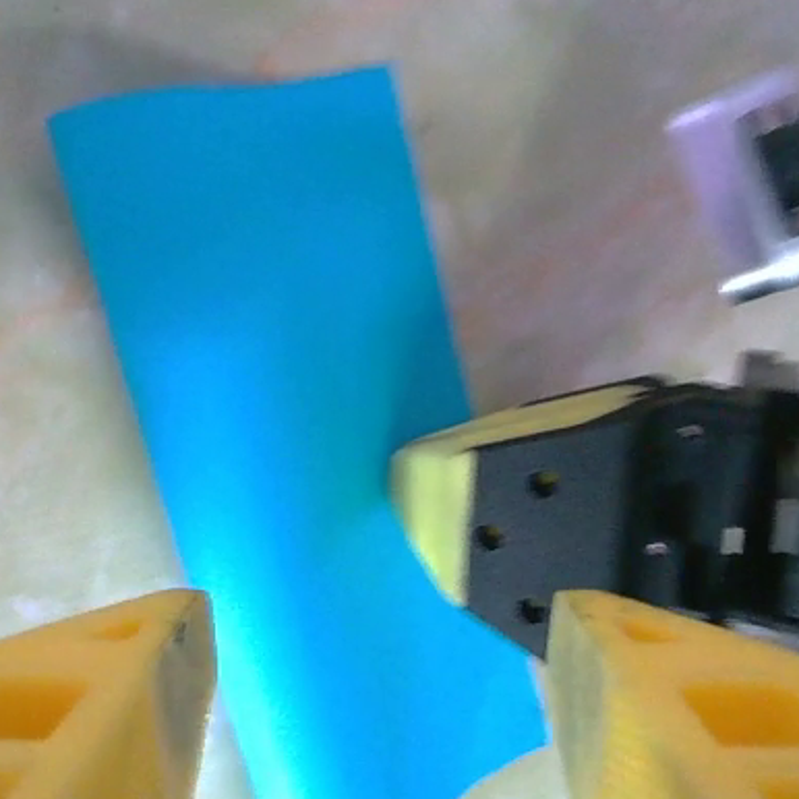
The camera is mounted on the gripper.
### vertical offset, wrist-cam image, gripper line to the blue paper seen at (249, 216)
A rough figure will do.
Up 3 mm.

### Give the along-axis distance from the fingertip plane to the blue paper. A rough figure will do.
Approximately 106 mm.

